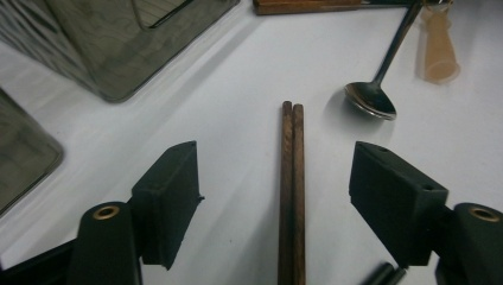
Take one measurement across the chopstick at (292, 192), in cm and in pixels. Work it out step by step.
Real span ≈ 1.2 cm
Edges: (280, 192), (304, 192)
Apparent span = 304 − 280 = 24 px
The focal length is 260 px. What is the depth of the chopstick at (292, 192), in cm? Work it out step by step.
Distance from the camera = focal length × real span ÷ apparent span = 260 × 1.2 ÷ 24 = 13.0 cm
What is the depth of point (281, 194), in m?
0.137
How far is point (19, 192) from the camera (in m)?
0.122
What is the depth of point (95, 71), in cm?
13.5
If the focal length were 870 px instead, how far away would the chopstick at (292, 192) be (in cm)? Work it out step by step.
Distance from the camera = focal length × real span ÷ apparent span = 870 × 1.2 ÷ 24 = 43.5 cm
